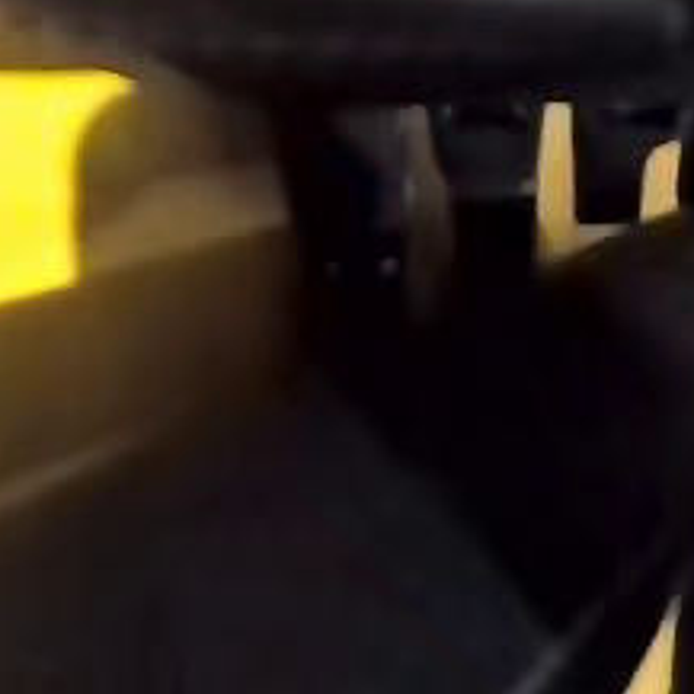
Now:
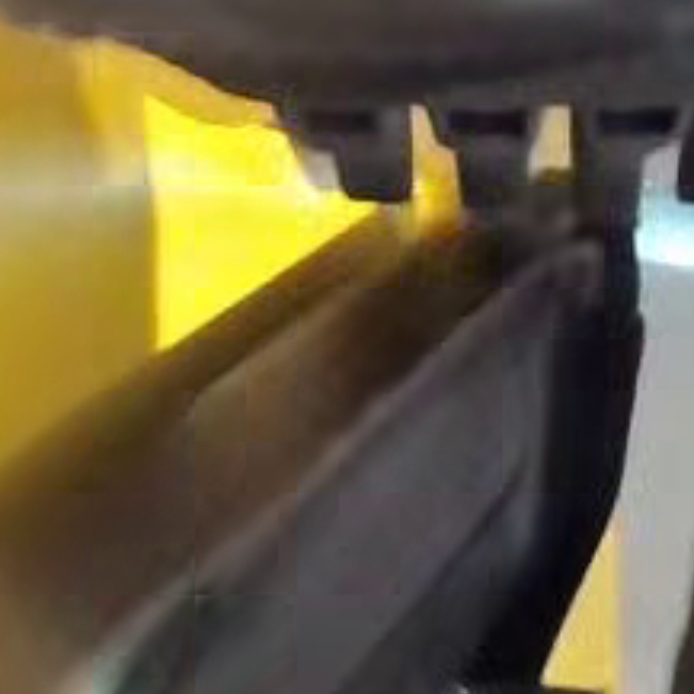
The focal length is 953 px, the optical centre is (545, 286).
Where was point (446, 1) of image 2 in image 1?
on the gripper
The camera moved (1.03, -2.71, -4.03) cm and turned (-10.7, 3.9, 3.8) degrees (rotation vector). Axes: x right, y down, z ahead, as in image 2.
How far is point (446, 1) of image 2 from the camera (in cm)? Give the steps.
Match in image 1: it moves with the camera, so can't triangulate
Depth by eye ≈ 6.1 cm
